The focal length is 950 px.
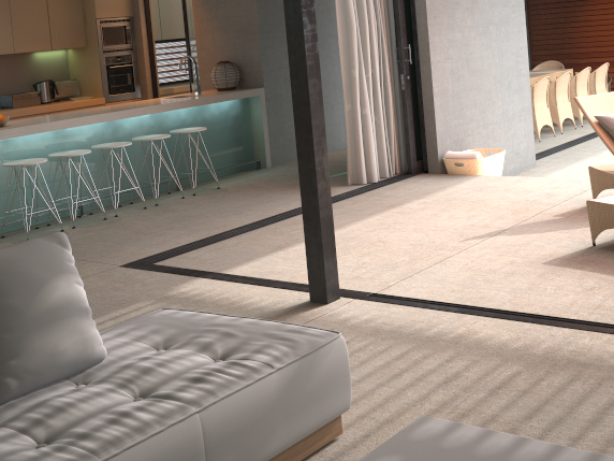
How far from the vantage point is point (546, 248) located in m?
6.24

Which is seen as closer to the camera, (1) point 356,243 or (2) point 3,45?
(1) point 356,243

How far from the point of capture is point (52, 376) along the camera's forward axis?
333 cm

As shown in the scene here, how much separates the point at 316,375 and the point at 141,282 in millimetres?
2926

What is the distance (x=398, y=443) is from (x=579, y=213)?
4560 millimetres

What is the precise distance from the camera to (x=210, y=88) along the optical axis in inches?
434

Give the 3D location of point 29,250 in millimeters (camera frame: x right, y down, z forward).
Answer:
(-982, 72, 3369)

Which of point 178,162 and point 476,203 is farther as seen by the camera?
point 178,162

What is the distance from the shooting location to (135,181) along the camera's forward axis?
358 inches

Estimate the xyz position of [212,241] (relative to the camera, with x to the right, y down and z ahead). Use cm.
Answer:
(-71, 8, 718)

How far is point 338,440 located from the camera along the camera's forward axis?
12.1 feet

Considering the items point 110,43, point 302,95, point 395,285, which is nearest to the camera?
point 302,95

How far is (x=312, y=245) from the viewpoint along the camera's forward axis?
534 cm

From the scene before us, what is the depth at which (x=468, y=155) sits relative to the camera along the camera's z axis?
9200 millimetres

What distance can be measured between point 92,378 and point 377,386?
51.0 inches

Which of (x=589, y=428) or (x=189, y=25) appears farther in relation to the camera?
(x=189, y=25)

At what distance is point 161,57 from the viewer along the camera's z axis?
1303 centimetres

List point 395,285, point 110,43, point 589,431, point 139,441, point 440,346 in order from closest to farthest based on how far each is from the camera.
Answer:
point 139,441 → point 589,431 → point 440,346 → point 395,285 → point 110,43

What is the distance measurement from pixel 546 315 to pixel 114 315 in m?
2.37

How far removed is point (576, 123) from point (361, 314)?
34.0 ft

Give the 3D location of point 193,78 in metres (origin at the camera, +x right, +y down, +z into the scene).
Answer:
(-1.44, -1.91, 11.92)

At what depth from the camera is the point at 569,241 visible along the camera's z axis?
6384 mm

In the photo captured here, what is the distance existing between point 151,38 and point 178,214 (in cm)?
407
